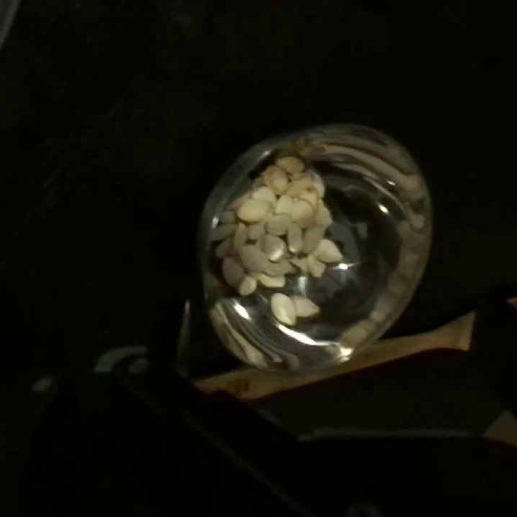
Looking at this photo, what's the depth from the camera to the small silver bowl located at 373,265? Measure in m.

0.274 metres

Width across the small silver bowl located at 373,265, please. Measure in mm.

114 millimetres

